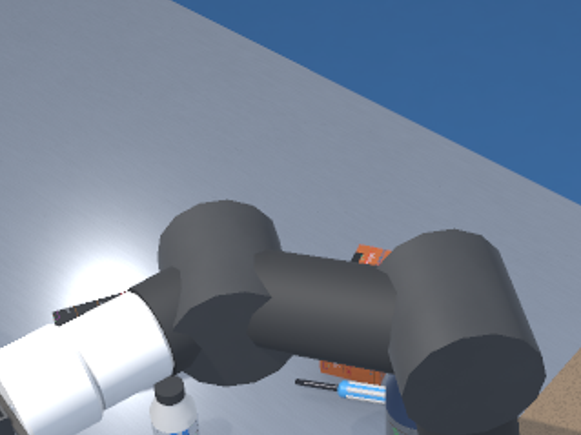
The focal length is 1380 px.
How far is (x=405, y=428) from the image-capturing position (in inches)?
50.42

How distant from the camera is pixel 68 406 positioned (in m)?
1.007

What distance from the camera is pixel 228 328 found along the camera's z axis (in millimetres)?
1049

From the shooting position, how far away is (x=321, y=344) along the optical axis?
1.022 meters

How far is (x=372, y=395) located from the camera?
1446 mm

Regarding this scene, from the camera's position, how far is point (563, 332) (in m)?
1.524
